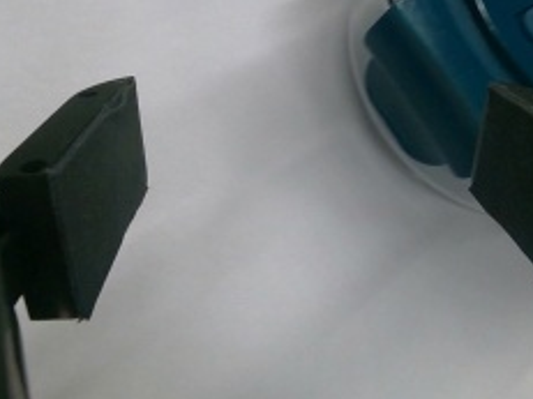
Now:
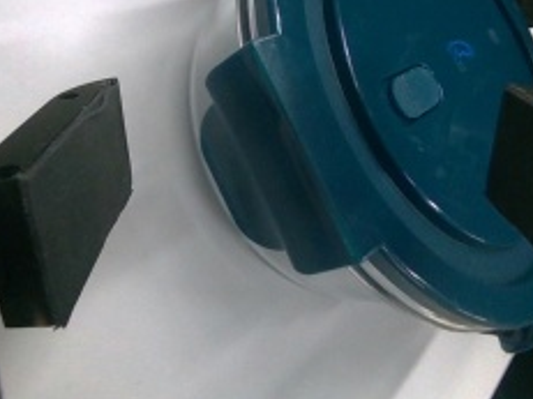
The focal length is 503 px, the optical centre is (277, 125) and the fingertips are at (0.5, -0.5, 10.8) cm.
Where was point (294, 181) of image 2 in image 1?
[446, 106]
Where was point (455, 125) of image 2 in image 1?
out of view
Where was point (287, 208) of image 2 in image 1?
[444, 131]
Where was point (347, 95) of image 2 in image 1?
[482, 32]
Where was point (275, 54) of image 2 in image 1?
[415, 8]
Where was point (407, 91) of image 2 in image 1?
out of view
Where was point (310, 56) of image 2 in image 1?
[444, 5]
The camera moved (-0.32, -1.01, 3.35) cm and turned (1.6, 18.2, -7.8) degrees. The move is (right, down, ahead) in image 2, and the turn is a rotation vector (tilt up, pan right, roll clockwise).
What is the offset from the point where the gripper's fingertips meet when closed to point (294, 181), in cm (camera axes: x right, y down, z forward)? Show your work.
Match in image 1: (446, 106)
Lens distortion: small
With the camera's turn undone = (446, 106) rotated by (-1.6, -18.2, 7.8) degrees = (281, 132)
Shift in y = 132 - 181 = -49 px
Pixels from centre = 132 - 125 = 7 px
Depth = (focal length × move down - pixels from centre × move ahead) / shift = (503 × (-1.01) - 7 × 3.35) / (-49) = (-508.03 - 23.45) / (-49) = -531.48 / (-49) = 10.8 cm
Right of the camera = (x - centre x) × depth / focal length = (294 - 277) × 10.8 / 503 = 0.4 cm
Down from the camera = (y - centre y) × depth / focal length = (181 - 125) × 10.8 / 503 = 1.2 cm
From the fingertips = (right, down, depth) - fingertips = (0.4, 1.2, 10.8) - (0.5, -0.5, 10.8) = (-0.1, 1.7, 0.0) cm
Would the fingertips close on that exact spot? maybe
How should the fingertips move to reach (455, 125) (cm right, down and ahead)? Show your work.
Match in image 1: out of view, so can't triangulate
Estimated depth ≈ 14.1 cm
Right of the camera = (x - centre x) × depth / focal length = (455 - 277) × 14.1 / 503 = 5.0 cm
Down from the camera = (y - centre y) × depth / focal length = (125 - 125) × 14.1 / 503 = 0.0 cm
From the fingertips = (right, down, depth) - fingertips = (5.0, 0.0, 14.1) - (0.5, -0.5, 10.8) = (4.5, 0.5, 3.3) cm
Would the fingertips close on that exact spot? no
